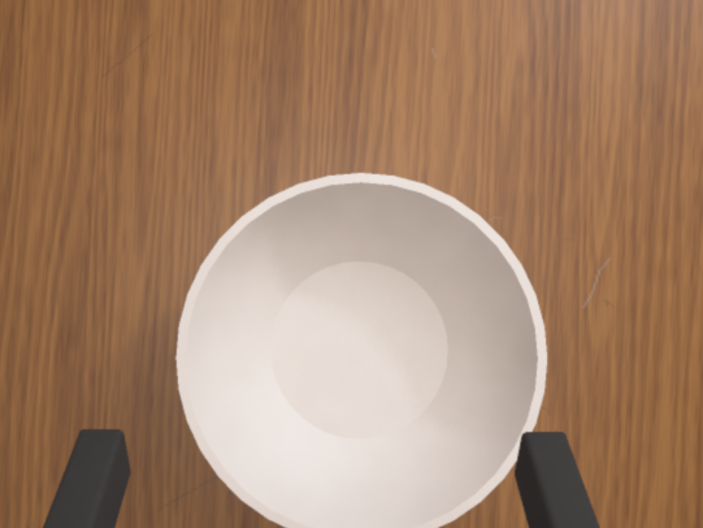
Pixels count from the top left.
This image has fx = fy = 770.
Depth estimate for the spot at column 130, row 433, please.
~281 mm

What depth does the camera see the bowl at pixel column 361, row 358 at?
~279 mm

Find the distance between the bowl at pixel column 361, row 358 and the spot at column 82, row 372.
~103 mm

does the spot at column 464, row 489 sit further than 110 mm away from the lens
yes

